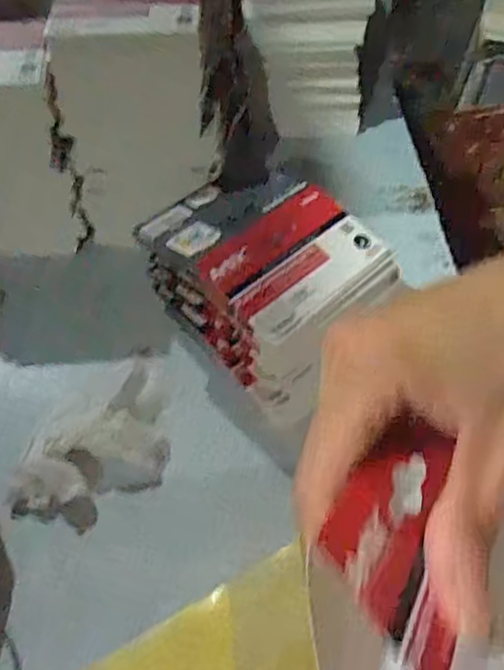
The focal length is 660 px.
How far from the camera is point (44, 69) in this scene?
421mm

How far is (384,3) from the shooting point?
53.3 centimetres

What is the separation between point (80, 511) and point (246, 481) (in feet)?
0.31

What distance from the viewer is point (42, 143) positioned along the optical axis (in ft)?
1.47

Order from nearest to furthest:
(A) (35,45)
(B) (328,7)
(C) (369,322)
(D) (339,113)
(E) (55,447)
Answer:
(C) (369,322) → (E) (55,447) → (A) (35,45) → (B) (328,7) → (D) (339,113)

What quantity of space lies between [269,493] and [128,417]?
0.09 metres

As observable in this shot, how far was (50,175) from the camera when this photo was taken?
18.24 inches

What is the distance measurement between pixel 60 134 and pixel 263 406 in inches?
9.26

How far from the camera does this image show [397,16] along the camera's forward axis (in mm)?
539

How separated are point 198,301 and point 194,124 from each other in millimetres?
133

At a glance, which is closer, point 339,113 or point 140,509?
point 140,509

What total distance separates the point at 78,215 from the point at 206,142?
4.50 inches

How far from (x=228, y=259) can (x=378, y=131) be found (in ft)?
0.97

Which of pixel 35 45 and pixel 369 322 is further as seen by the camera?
pixel 35 45

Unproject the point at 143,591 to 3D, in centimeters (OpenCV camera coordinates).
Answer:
(-5.7, 13.3, 36.2)

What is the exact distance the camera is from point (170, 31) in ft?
1.33

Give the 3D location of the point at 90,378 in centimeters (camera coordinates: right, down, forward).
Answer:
(-10.5, 2.7, 43.3)

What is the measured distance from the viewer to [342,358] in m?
0.20

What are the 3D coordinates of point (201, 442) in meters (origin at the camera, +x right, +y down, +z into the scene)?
(-0.030, 0.064, 0.405)

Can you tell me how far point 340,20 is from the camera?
0.51m

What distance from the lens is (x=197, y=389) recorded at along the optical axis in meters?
0.42

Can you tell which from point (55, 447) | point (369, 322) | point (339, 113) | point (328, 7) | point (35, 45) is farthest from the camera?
point (339, 113)

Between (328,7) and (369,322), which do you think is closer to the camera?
(369,322)
